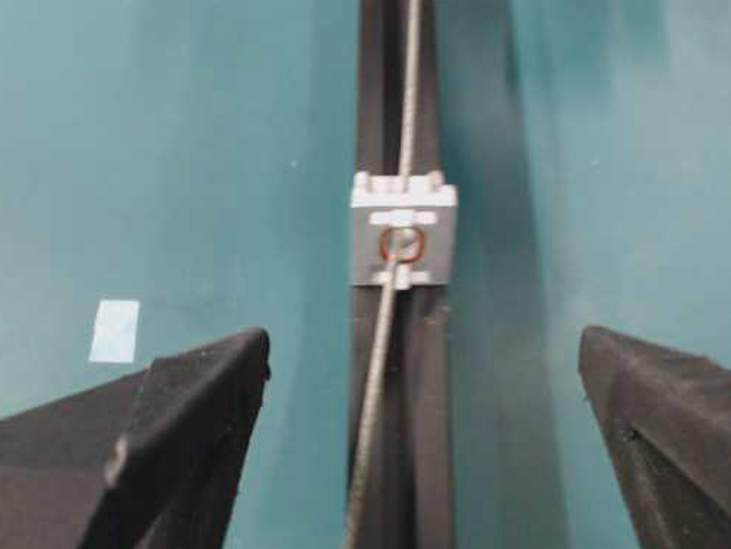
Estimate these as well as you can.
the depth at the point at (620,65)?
Depth: 28.4 cm.
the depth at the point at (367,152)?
Depth: 21.6 cm.
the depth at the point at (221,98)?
Depth: 27.7 cm.
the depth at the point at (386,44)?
Depth: 24.0 cm.
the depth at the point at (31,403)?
Depth: 22.3 cm.
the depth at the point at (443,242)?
Depth: 18.3 cm.
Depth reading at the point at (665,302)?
23.8 cm.
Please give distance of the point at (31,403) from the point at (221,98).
roughly 10.4 cm
